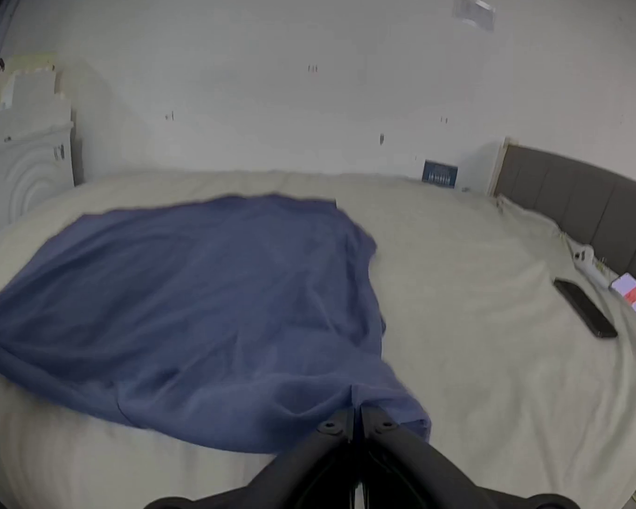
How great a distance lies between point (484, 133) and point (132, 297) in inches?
55.98

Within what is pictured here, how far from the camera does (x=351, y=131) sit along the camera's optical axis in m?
1.080

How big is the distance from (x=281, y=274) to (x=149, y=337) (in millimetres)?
154

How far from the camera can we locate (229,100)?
101.7cm

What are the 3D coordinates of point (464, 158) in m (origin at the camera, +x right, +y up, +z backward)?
(0.682, 0.490, -1.107)

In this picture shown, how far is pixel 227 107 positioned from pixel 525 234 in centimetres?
120.5

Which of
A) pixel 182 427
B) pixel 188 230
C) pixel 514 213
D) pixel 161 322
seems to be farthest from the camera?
pixel 514 213

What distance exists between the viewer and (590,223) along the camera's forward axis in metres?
0.498

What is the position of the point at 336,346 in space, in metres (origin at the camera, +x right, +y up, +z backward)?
(0.014, -0.074, -0.204)

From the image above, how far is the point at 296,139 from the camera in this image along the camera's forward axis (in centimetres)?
109.5

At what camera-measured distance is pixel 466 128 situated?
3.417 ft

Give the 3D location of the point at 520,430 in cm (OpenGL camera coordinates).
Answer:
(16.2, -14.1, -13.7)

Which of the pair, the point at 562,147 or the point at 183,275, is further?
the point at 562,147

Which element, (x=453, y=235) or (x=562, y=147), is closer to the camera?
(x=453, y=235)

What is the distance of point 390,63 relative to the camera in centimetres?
94.1

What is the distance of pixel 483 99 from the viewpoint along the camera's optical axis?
0.969m

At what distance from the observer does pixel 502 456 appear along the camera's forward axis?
0.398ft

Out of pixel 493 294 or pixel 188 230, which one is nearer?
pixel 493 294

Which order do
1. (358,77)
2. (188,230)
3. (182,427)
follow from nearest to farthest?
(182,427), (188,230), (358,77)

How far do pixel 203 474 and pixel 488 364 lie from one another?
10.42 inches

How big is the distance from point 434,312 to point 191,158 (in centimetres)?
122.1

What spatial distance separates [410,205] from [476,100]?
83.8 centimetres

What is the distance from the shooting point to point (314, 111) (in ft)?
3.430
